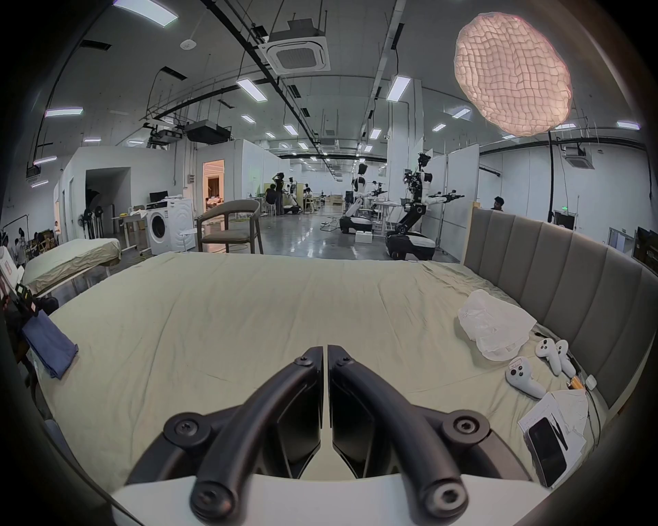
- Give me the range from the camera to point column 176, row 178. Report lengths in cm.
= 553
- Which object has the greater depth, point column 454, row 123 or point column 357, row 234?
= point column 454, row 123
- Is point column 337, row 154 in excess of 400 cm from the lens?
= yes
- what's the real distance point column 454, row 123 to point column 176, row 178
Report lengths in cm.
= 1104
